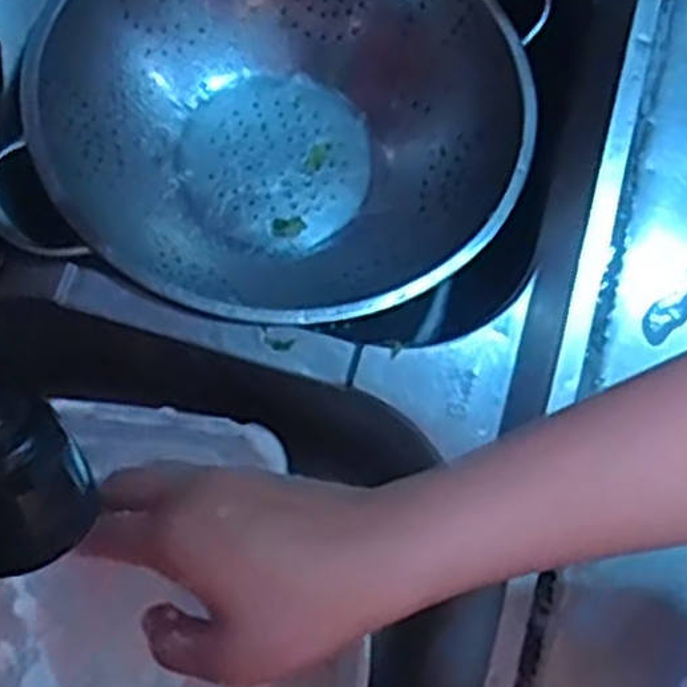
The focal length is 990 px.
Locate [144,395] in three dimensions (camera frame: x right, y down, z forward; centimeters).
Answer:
(-13.1, 3.4, 64.3)

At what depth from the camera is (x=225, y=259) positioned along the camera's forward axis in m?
0.68

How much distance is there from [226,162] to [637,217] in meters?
0.31

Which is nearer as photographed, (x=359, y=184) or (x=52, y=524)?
(x=52, y=524)

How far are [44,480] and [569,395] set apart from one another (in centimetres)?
31.1

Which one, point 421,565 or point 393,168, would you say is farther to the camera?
point 393,168

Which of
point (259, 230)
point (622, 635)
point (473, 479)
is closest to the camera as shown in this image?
point (473, 479)

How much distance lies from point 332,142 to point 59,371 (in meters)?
0.27

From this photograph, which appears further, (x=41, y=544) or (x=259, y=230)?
(x=259, y=230)

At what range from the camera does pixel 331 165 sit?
73.9 centimetres

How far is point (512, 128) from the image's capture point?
2.237ft

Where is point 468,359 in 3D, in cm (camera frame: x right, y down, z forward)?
(7.1, 0.9, 57.0)

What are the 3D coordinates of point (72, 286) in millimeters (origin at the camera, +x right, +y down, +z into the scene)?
(-164, -35, 586)

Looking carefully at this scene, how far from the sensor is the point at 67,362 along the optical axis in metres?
0.62

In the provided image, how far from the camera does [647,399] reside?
347 millimetres

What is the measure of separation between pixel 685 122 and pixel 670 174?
0.04 metres

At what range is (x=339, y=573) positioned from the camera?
344mm

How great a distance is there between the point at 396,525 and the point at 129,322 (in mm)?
283

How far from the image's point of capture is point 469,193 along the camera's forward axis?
0.69m

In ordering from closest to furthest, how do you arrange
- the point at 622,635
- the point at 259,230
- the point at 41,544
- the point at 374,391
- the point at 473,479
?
the point at 41,544 → the point at 473,479 → the point at 622,635 → the point at 374,391 → the point at 259,230

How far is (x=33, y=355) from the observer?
60.5 cm

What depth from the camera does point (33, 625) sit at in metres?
0.42
